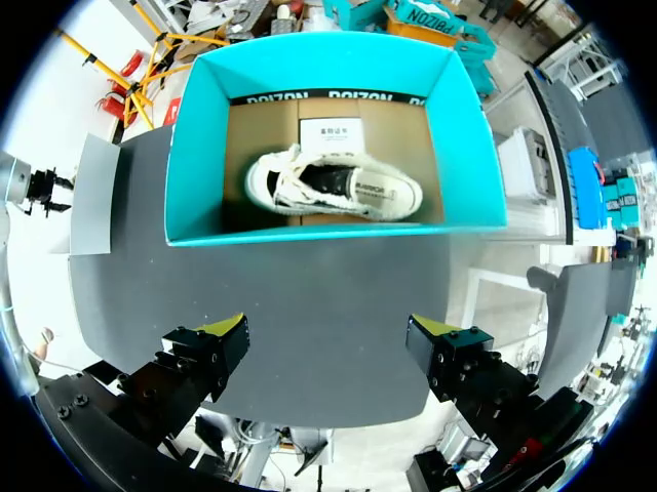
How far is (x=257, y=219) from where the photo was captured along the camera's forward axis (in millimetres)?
343

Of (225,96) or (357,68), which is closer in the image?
(357,68)

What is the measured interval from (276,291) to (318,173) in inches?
7.90

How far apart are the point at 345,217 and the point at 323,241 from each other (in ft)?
0.168

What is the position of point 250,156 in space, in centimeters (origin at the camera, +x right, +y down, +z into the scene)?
(-13.8, -15.4, 34.0)

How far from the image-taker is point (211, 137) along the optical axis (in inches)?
11.17

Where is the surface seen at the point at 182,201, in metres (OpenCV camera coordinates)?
(-0.182, -0.053, 0.220)

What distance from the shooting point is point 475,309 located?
0.522 metres

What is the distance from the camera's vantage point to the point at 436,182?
0.342 metres

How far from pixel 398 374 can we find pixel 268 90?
1.930 feet

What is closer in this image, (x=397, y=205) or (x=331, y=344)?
(x=397, y=205)

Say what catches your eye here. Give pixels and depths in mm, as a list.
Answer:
- shoe [334,186]: 267 mm
- teal shoebox [308,233]: 194 mm

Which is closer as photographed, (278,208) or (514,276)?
(278,208)

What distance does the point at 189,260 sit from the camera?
34.6cm

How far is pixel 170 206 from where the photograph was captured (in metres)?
0.197

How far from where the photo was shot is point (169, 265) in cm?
34.6

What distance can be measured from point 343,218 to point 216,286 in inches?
10.01

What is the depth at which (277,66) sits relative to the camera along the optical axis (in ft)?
0.815
